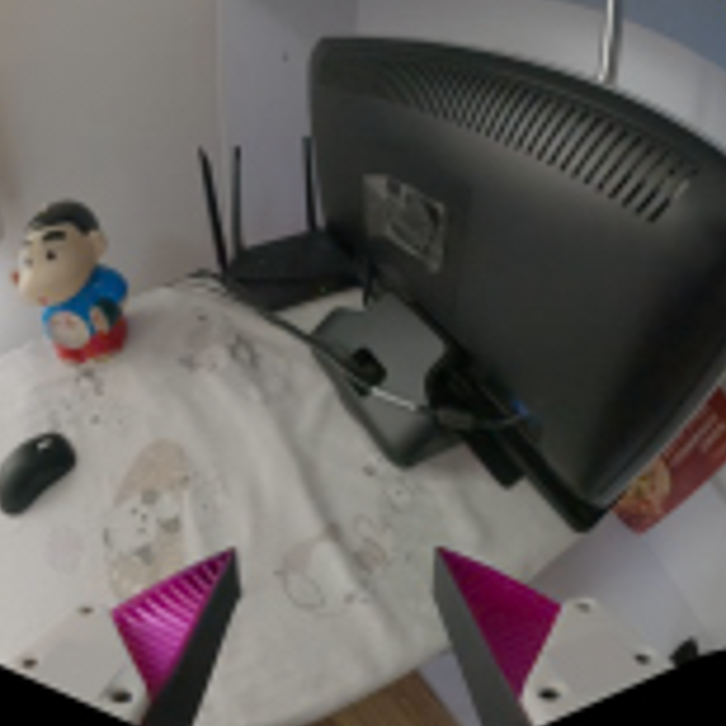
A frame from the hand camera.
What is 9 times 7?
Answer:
63
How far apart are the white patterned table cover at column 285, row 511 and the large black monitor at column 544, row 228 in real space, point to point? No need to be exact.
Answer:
Estimated: 334 millimetres.
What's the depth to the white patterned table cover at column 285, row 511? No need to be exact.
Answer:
About 381 millimetres.
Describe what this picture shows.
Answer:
A gripper with pink inner pads reaches toward a table with a white patterned cloth, holding a black monitor seen from behind, a black router with antennas, a cartoon boy figurine and a black mouse.
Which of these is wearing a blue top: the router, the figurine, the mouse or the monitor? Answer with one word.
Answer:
Figurine
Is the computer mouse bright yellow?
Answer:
No, it's black.
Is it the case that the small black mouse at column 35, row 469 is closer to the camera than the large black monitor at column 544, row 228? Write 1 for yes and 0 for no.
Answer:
0
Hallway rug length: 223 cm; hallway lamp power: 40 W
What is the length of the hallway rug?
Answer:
223 cm
